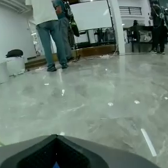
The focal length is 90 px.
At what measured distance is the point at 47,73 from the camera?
1330mm

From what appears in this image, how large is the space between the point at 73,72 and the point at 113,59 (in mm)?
919

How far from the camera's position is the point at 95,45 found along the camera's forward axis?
10.520 ft

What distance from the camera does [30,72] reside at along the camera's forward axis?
1768mm

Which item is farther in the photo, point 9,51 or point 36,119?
point 9,51

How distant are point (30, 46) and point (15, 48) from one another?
3.683 feet

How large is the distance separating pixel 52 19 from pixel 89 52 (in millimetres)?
1971

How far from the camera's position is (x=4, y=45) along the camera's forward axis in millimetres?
2002

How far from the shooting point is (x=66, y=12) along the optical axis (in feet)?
5.362

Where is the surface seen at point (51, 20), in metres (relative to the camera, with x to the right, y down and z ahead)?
(-0.449, -0.998, 1.194)

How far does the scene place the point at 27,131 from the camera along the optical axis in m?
0.302

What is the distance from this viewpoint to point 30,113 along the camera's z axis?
0.420 meters

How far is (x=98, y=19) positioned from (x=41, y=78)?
2497mm

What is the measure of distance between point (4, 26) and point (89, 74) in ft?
10.722

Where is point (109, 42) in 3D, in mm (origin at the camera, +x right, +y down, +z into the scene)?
(1550, -2447, 5303)

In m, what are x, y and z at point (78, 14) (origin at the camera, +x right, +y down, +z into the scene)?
(-0.048, -2.061, 2.371)

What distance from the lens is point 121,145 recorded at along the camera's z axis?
0.252m

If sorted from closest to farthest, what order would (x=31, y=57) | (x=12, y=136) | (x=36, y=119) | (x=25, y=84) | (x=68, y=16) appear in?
1. (x=12, y=136)
2. (x=36, y=119)
3. (x=25, y=84)
4. (x=68, y=16)
5. (x=31, y=57)

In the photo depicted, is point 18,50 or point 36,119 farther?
point 18,50

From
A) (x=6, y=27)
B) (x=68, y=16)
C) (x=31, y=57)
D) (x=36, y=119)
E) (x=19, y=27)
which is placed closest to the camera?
(x=36, y=119)

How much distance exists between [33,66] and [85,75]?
8.184 ft

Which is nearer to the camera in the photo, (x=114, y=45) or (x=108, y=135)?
(x=108, y=135)

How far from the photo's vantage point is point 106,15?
2419mm
